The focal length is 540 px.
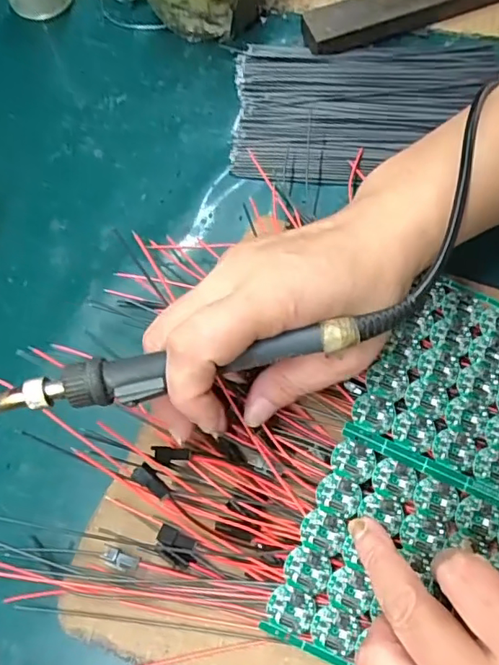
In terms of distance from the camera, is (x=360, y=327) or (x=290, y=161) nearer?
(x=360, y=327)

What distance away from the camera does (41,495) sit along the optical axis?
0.941ft

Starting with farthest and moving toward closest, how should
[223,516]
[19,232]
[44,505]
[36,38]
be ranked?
[36,38] → [19,232] → [44,505] → [223,516]

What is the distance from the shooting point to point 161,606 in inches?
9.88

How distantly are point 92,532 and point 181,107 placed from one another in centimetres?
29.1

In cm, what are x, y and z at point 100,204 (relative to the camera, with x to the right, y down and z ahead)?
(-9.6, -8.2, 36.7)

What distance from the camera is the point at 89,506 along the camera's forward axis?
28.2 cm

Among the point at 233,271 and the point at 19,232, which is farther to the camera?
the point at 19,232

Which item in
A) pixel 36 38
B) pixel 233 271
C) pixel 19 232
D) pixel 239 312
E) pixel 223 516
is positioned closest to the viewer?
pixel 239 312

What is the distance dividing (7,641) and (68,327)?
0.550 ft

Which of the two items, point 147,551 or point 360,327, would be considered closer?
point 360,327

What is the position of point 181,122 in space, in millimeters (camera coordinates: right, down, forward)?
(-46, -145, 394)

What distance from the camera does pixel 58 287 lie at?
1.124 feet

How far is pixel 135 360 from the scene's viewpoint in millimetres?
223

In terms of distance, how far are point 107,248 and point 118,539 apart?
0.176 m

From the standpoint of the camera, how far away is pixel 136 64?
420mm

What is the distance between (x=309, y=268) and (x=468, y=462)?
129mm

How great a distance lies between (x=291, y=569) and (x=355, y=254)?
0.477 ft

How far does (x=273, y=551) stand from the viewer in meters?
0.246

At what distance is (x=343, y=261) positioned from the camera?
0.224 meters

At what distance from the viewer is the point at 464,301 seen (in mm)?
286

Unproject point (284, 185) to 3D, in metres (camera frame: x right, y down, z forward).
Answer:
(0.024, -0.095, 0.361)

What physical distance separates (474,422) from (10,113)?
377 mm
